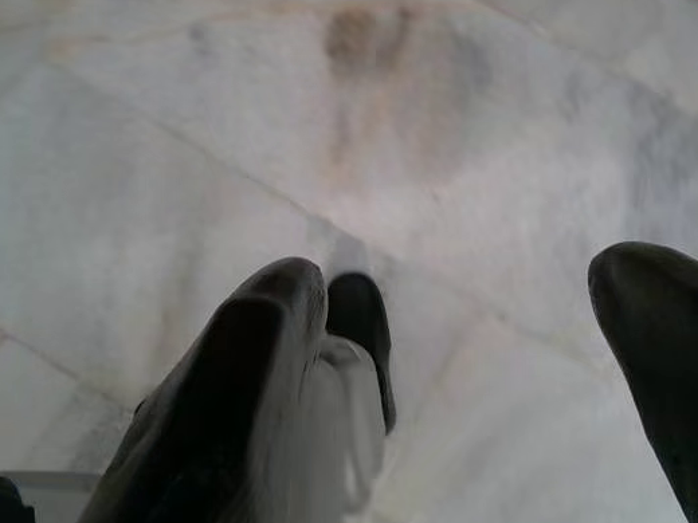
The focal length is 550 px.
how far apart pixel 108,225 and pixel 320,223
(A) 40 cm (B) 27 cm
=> (B)
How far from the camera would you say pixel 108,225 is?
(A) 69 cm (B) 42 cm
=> (A)
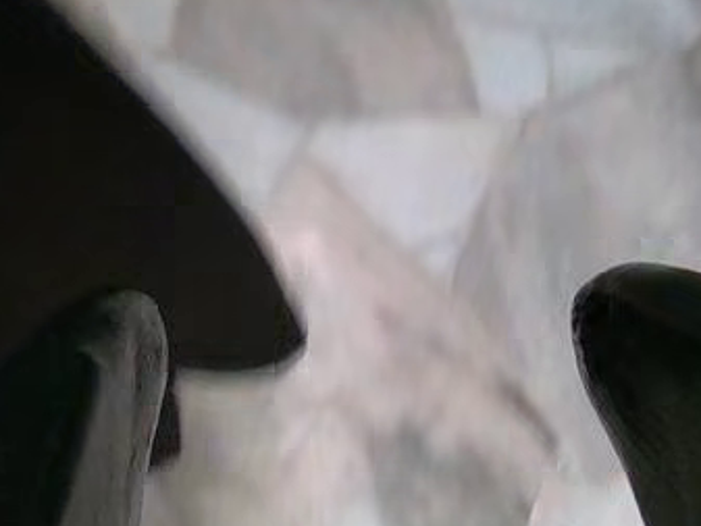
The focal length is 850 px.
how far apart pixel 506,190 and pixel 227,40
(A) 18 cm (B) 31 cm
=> (B)
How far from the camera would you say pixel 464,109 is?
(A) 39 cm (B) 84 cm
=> (B)
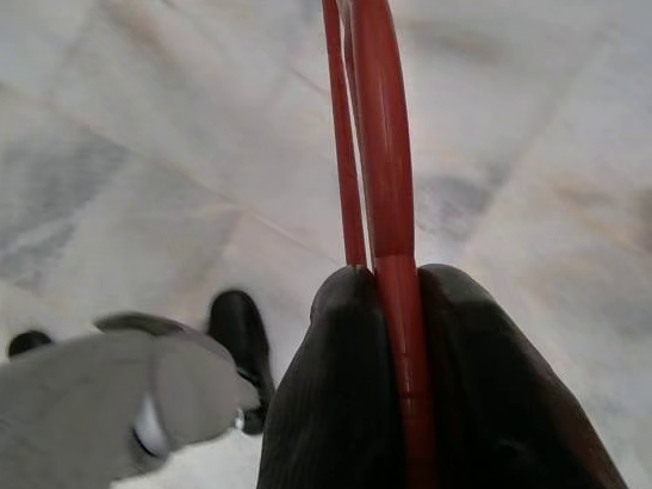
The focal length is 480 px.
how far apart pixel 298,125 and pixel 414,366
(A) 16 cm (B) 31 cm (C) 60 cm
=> (C)
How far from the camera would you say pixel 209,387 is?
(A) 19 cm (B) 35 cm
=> (B)
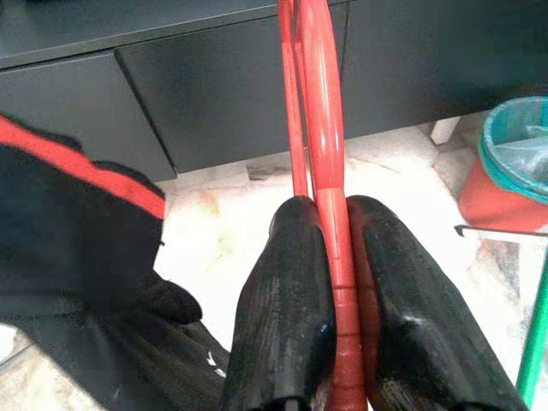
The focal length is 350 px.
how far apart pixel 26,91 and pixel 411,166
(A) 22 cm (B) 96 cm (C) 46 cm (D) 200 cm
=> (B)
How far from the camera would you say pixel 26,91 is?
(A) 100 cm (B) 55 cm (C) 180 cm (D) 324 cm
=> (B)
